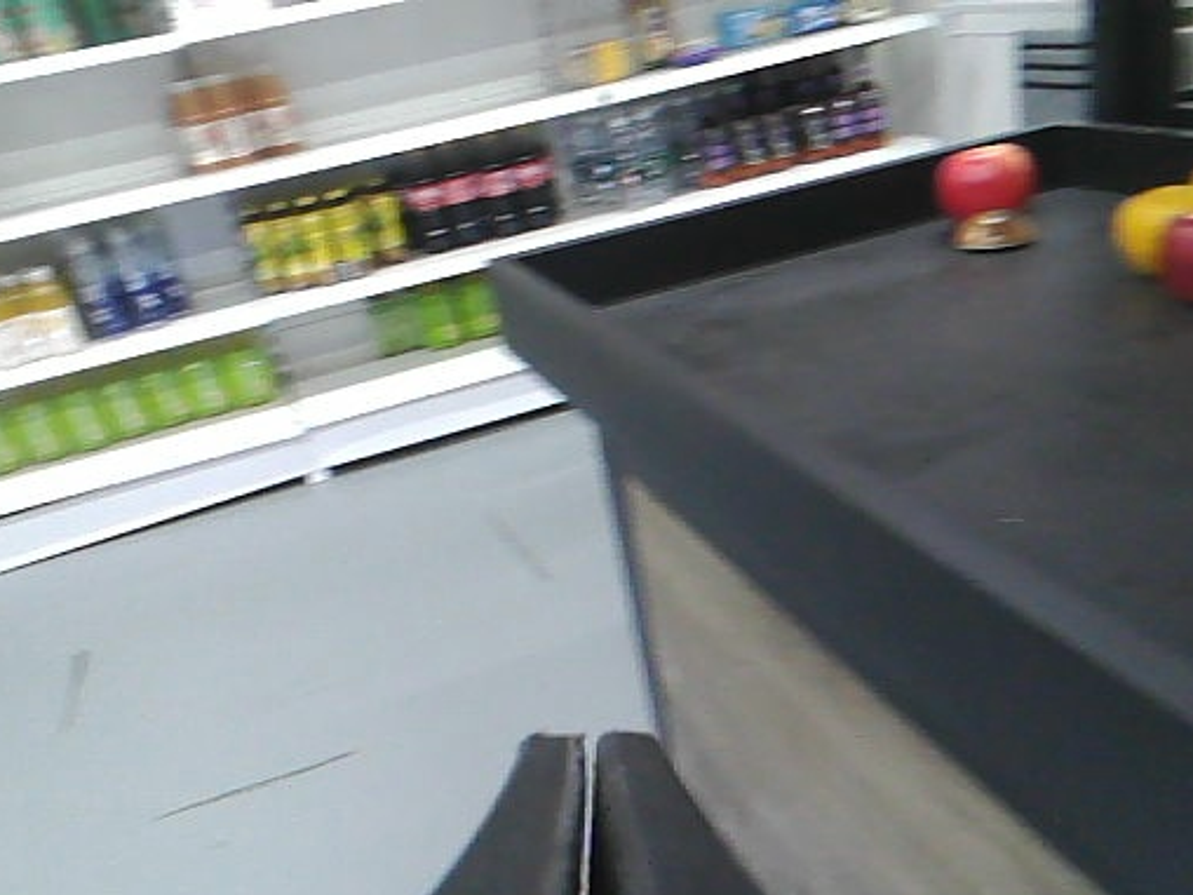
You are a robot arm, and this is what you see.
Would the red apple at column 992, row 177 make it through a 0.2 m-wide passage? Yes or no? yes
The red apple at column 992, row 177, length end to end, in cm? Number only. 10.5
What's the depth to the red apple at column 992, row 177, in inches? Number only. 47.9
